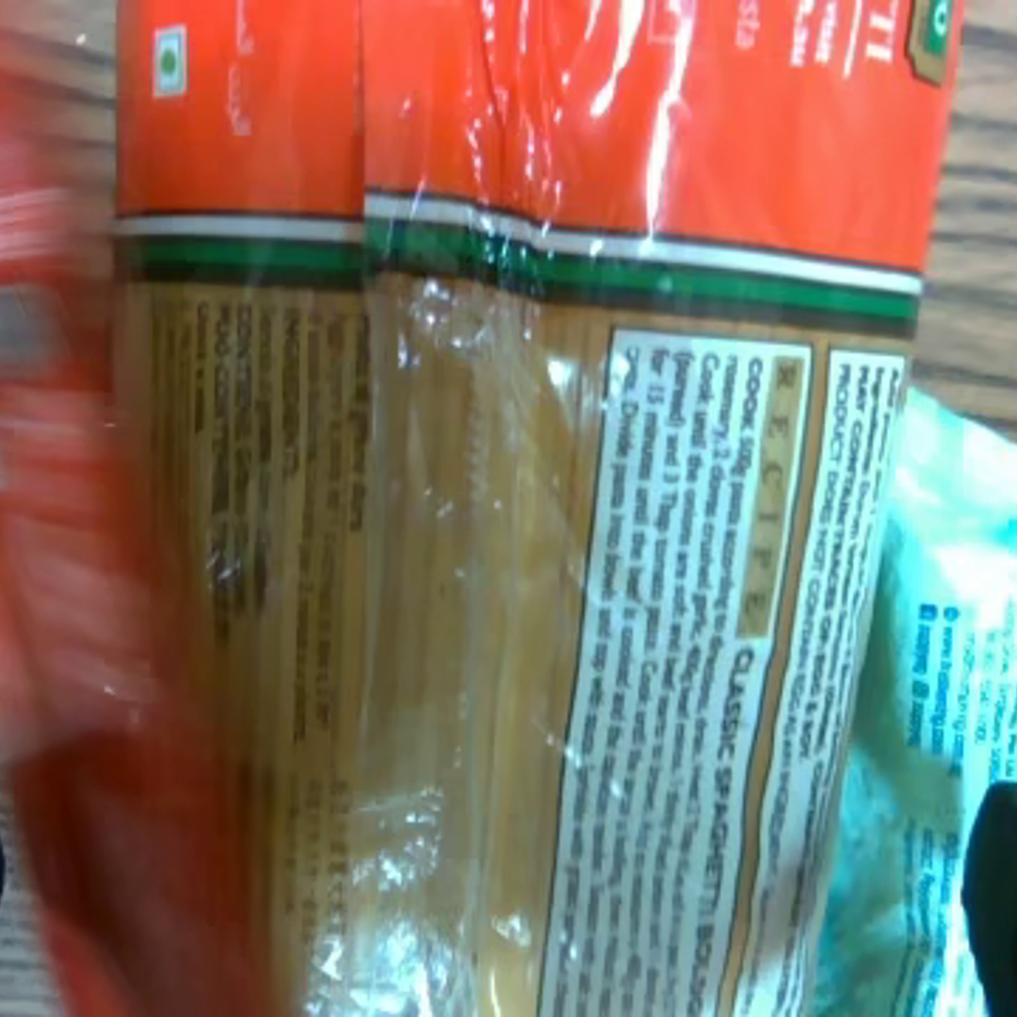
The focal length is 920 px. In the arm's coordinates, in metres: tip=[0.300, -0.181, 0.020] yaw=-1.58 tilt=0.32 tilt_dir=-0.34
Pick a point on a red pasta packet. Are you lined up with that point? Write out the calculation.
Red pasta packet: at (131, 837)
Spot straight below the gripper: (459, 836)
Error right in the picture ≈ -0.032 m
Error up in the picture ≈ 0.003 m
Picture right, in the arm's axes = (cos(yaw), sin(yaw)) = (cos(-1.58), sin(-1.58)) = (-0.009, -1.000)
Picture up, in the arm's axes = (-sin(yaw), cos(yaw)) = (1.000, -0.009)
Move = error right × picture right + error up × picture up = -0.032 × (-0.009, -1.000) + 0.003 × (1.000, -0.009) = (0.003, 0.032) m
Target = tip + move = (0.300, -0.181) + (0.003, 0.032) = (0.303, -0.149) m
Length of the move = √(0.003² + 0.032²) = 0.032 m
Lined up (within 0.02 m)? 0.032 ≥ 0.02, so no
